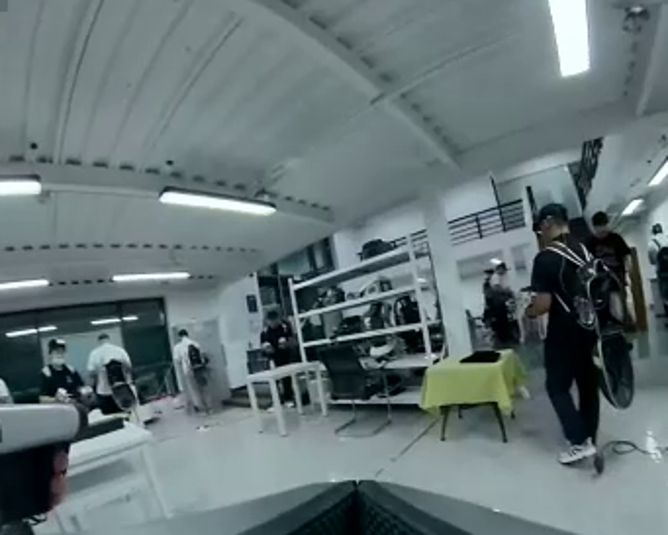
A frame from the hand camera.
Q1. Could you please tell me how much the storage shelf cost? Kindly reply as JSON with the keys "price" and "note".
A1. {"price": null, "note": "The photo can't show what the shelf cost, so I can't tell."}

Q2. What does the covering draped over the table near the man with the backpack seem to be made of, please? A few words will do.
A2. Fabric, it seems

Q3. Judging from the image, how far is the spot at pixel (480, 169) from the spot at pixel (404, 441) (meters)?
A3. The estimated distance from the spot at pixel (404, 441) to the spot at pixel (480, 169) is 3.42 meters.

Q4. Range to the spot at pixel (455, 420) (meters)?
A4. From where the picture was taken, the spot at pixel (455, 420) is about 2.77 meters away.

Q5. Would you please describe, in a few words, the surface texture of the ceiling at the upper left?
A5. Ridged, with long parallel lines

